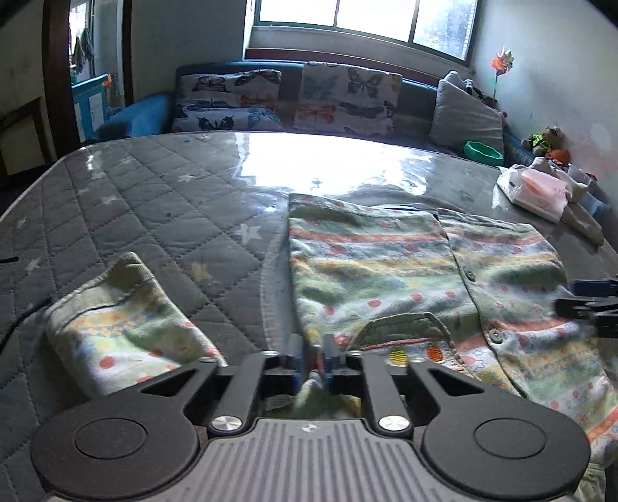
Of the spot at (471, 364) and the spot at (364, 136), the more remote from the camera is the spot at (364, 136).
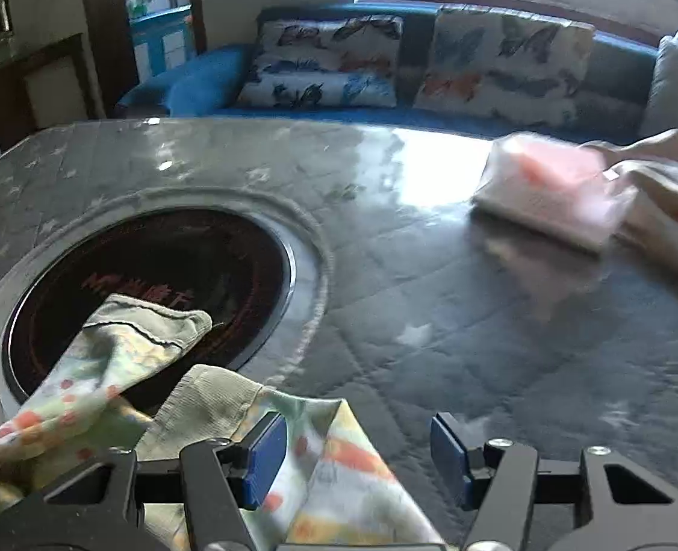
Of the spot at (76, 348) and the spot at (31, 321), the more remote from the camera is the spot at (31, 321).
